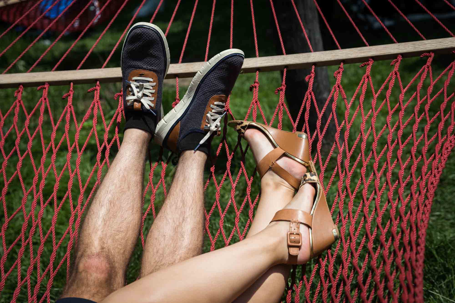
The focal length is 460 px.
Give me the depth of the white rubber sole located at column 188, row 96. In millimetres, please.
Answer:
1086 mm.
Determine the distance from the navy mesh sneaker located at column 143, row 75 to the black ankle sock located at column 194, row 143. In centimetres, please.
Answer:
21.5 cm.
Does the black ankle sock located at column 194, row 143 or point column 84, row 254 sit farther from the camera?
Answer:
The black ankle sock located at column 194, row 143.
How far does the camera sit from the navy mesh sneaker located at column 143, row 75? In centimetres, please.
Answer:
110.7 cm.
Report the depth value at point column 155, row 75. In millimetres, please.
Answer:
1117 mm.
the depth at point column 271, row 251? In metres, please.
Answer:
0.851 m.
